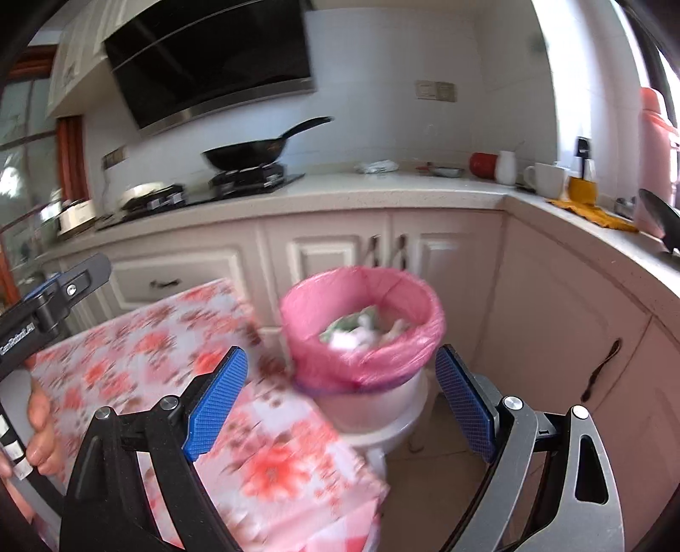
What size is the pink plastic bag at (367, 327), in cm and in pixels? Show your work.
Actual size ≈ 20.9 cm
Edge pixels: (286, 338), (444, 318)
Size in the image = √((444 − 286)² + (338 − 318)²) = 159 px
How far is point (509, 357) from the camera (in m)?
0.545
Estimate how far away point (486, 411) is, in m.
0.070
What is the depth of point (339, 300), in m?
0.508
